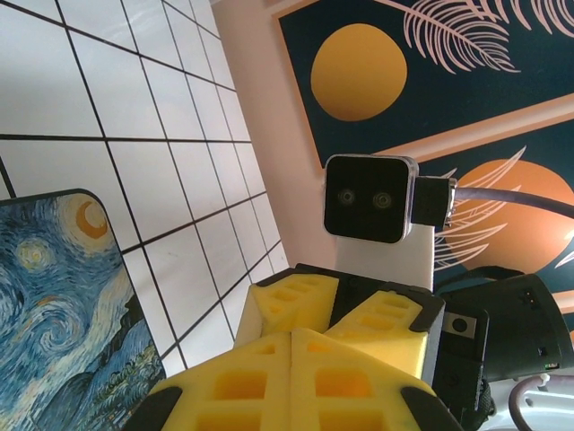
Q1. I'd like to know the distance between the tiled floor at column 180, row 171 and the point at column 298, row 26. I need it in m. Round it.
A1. 0.44

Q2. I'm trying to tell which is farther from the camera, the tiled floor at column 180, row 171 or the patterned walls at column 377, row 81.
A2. patterned walls

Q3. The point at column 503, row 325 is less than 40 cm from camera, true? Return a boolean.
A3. True

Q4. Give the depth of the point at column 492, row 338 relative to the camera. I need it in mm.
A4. 201

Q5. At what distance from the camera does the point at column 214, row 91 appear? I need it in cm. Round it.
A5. 58

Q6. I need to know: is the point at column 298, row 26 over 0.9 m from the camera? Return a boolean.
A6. False

